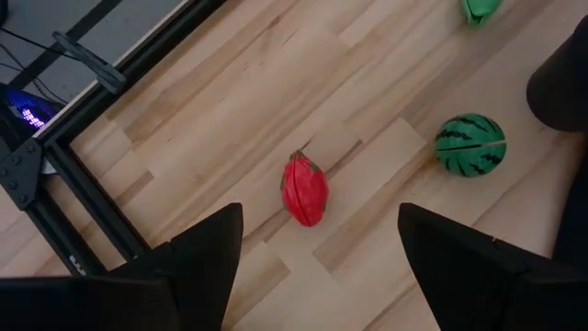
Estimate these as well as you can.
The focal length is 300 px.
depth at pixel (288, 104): 34.5 centimeters
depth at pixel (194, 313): 6.7 centimeters
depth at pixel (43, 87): 129.4 centimeters
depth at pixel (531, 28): 33.6 centimeters
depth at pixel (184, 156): 34.6 centimeters
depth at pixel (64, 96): 128.3 centimeters
